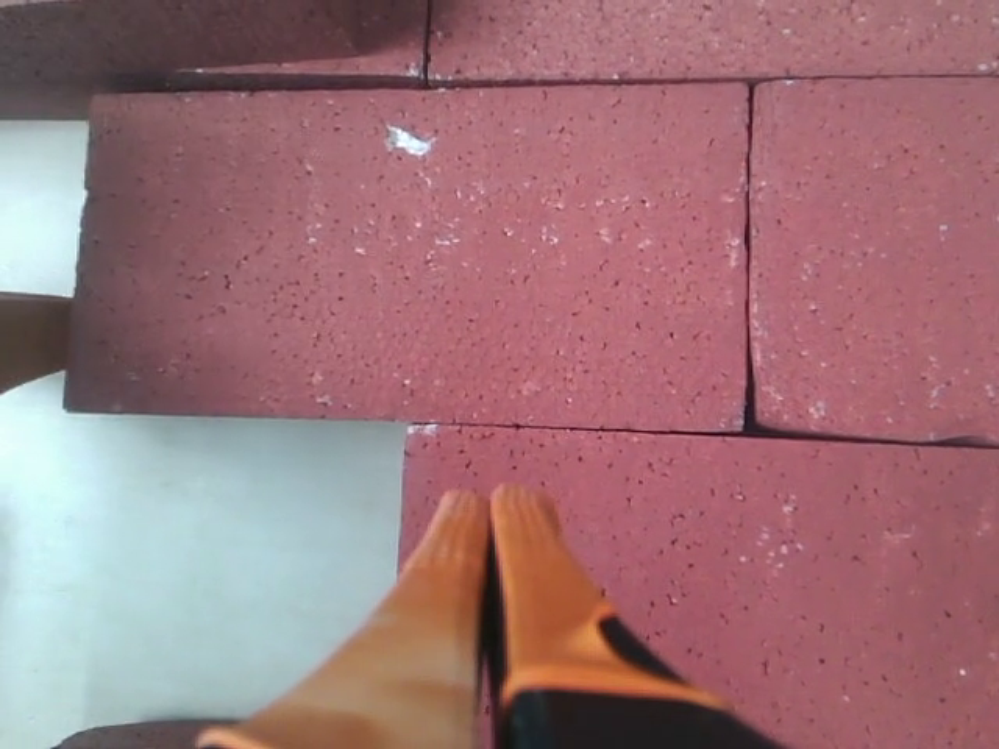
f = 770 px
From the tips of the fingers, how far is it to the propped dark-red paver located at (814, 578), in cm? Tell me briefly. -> About 16.2 centimetres.
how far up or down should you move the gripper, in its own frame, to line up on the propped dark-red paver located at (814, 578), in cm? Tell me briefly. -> Move 8.1 centimetres down.
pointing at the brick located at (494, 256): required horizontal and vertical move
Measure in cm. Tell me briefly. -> Shift 0.1 centimetres right and 0.7 centimetres up.
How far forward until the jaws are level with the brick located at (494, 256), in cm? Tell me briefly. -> Around 15.7 centimetres to go.
